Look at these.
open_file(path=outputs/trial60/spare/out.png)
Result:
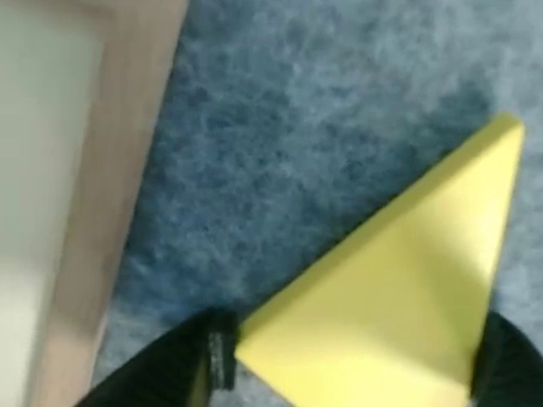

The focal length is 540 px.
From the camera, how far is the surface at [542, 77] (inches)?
3.7
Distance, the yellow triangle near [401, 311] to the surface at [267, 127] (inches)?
1.7
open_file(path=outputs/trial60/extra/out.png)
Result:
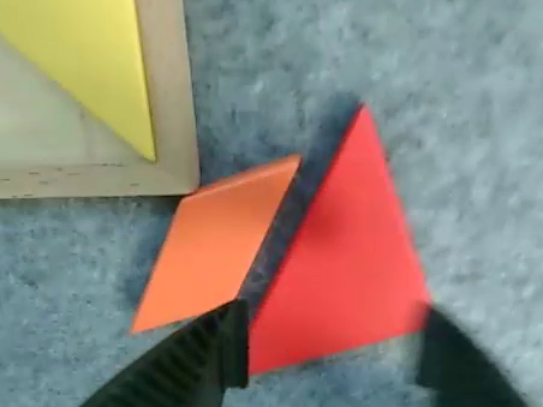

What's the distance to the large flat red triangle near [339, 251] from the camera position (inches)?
6.0
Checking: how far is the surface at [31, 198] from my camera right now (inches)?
6.4
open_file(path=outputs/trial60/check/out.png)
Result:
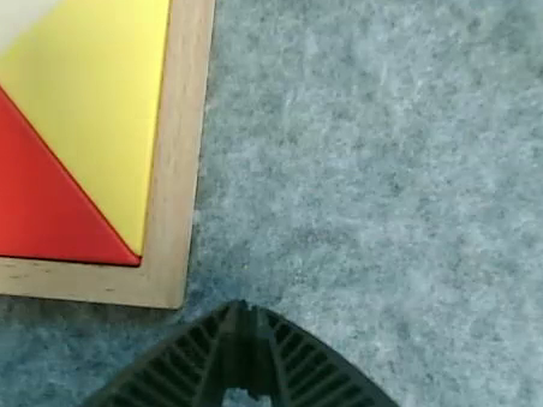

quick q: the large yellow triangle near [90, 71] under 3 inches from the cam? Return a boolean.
false
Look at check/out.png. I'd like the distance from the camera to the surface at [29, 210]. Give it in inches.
5.5
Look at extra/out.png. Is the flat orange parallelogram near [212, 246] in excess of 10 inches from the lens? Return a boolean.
false
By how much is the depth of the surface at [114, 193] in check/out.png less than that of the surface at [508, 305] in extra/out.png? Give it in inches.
1.0
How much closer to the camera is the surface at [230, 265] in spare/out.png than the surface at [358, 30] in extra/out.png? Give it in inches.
1.1
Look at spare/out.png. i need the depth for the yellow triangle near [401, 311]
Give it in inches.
4.1
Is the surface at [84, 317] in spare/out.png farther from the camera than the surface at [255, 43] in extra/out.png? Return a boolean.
false
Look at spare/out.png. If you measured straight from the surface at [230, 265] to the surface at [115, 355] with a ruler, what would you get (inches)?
1.4
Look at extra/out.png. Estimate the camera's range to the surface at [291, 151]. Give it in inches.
6.0
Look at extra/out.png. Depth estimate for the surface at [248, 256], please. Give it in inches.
6.0
